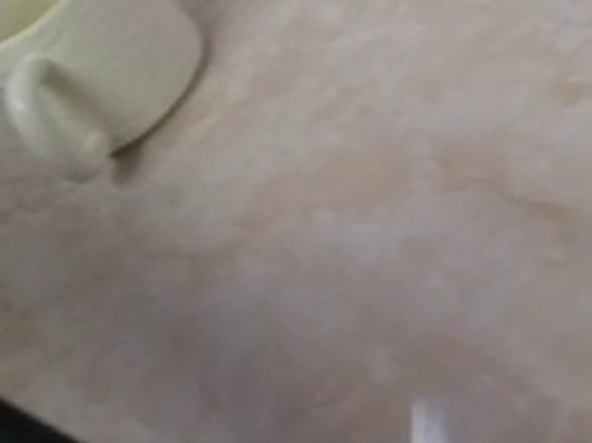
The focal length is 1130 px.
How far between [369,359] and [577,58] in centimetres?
15.2

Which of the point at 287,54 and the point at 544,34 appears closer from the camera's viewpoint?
the point at 544,34

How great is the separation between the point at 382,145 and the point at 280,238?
59 mm

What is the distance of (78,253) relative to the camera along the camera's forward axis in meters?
0.554

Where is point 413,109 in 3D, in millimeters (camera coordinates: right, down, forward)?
(50, -48, 486)

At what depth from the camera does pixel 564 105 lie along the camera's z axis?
0.440 metres

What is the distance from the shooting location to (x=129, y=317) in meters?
0.503

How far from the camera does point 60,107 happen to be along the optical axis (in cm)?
54.7

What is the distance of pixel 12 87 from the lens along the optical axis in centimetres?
53.2

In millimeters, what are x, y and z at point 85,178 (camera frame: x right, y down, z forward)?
(-104, -22, 558)

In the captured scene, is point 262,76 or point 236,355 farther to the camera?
point 262,76

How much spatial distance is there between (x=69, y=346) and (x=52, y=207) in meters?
0.104

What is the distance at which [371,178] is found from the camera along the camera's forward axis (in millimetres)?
473

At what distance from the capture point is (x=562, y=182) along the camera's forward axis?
0.416 metres

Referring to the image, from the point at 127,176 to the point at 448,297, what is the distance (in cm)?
22.0

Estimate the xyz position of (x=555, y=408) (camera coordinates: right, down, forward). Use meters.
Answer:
(0.084, 0.061, 0.358)

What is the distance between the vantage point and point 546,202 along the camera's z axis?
0.414m

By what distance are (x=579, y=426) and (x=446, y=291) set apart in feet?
0.273

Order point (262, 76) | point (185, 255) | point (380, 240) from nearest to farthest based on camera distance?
point (380, 240), point (185, 255), point (262, 76)

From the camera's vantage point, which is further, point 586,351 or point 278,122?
point 278,122

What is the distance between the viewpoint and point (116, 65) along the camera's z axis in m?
0.556

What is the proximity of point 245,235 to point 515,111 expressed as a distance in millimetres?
129

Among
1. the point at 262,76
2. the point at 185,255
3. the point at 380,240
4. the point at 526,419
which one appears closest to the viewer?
the point at 526,419
